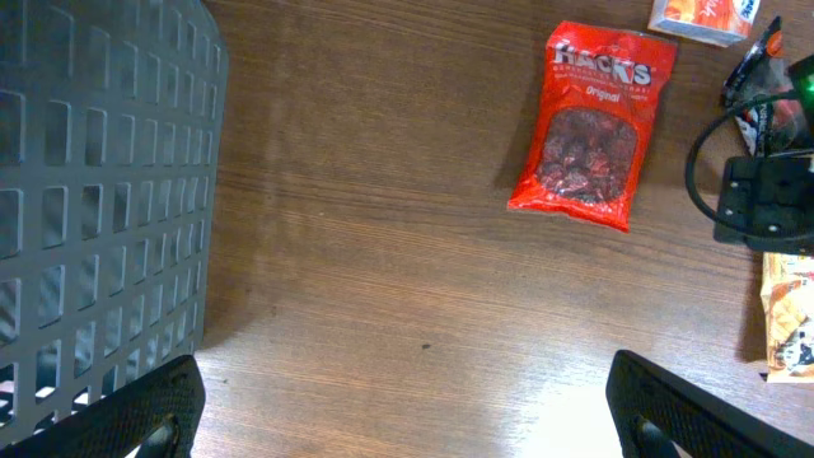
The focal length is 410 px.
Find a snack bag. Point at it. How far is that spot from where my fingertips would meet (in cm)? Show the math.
Where the fingertips would meet: pixel (404, 376), depth ≈ 9.5 cm
Snack bag: pixel (608, 65), depth ≈ 34.5 cm
Ahead = object depth - fingertip depth = 34.5 - 9.5 = 25.0 cm
Right of the fingertips ≈ 17.0 cm
Down from the fingertips ≈ -17.2 cm
Distance = √(ahead² + right² + down²) = √(25.0² + 17.0² + (-17.2)²) = 34.8 cm
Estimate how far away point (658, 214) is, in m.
0.387
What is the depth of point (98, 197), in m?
0.223
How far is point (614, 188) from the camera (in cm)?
35.5
